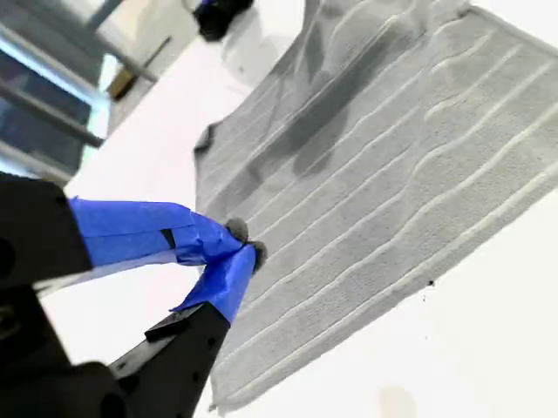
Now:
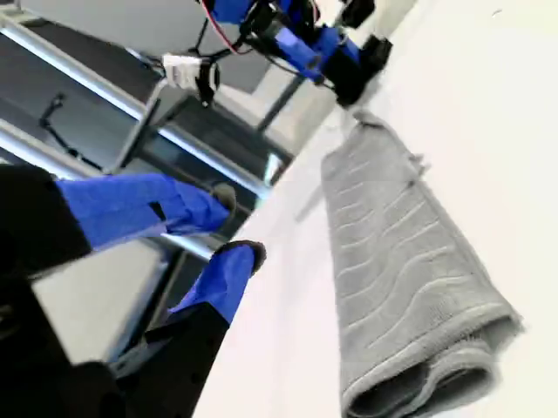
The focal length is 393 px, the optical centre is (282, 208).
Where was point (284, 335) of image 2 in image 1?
[166, 298]
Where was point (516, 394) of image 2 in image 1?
[368, 362]
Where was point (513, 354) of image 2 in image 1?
[366, 332]
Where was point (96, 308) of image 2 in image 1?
out of view
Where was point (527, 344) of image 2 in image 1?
[376, 324]
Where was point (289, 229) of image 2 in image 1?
[163, 183]
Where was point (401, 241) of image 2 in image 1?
[280, 220]
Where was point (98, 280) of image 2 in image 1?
out of view
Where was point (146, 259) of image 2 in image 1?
out of view
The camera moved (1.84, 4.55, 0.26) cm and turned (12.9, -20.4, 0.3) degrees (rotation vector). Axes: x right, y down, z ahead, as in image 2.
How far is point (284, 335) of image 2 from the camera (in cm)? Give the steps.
In image 1: (166, 298)
Lens distortion: small
Corrected for the turn = (166, 298) rotated by (-12.9, 20.4, -0.3) degrees = (307, 393)
Parallax in y = 393 - 335 = 58 px
Pixels from centre = 393 - 208 = 185 px
Depth = (focal length * move down - pixels from centre * move ahead) / parallax = (393 * 4.55 - 185 * 0.26) / 58 = (1788.15 - 48.1) / 58 = 1740.05 / 58 = 30.0 cm
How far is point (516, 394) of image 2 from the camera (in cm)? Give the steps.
In image 1: (368, 362)
Lens distortion: small
Corrected for the turn = (368, 362) rotated by (-12.9, 20.4, -0.3) degrees = (563, 517)
Parallax in y = 517 - 394 = 123 px
Pixels from centre = 517 - 208 = 309 px
Depth = (focal length * move down - pixels from centre * move ahead) / parallax = (393 * 4.55 - 309 * 0.26) / 123 = (1788.15 - 80.34) / 123 = 1707.81 / 123 = 13.9 cm
